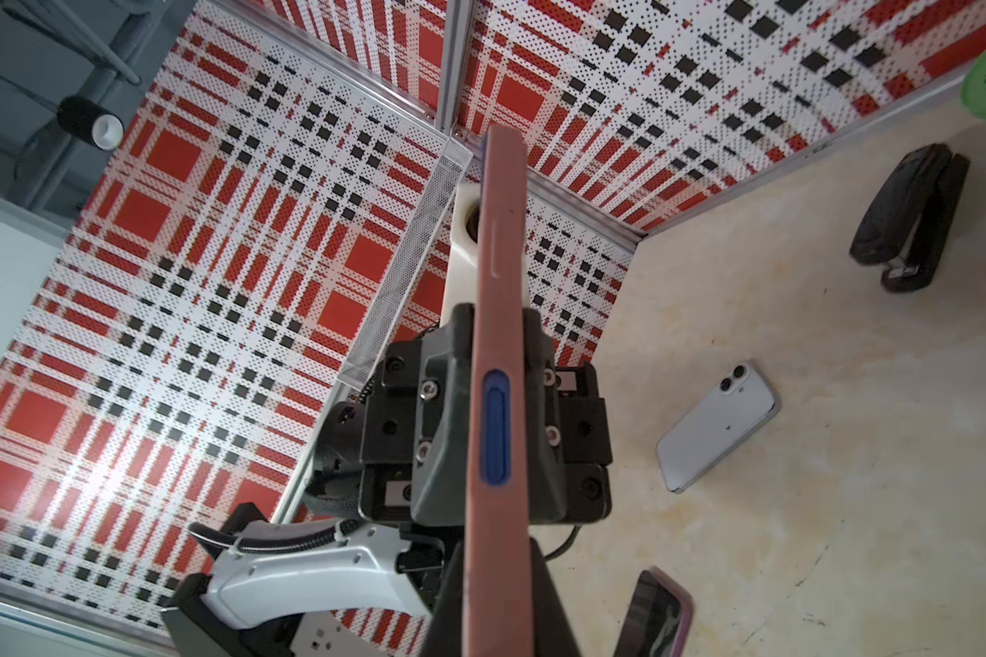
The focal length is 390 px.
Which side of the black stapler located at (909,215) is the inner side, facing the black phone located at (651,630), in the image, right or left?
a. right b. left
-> b
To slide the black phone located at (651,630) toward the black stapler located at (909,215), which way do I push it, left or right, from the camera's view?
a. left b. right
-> b
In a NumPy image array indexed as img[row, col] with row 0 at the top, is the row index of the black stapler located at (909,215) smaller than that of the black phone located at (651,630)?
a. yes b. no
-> a
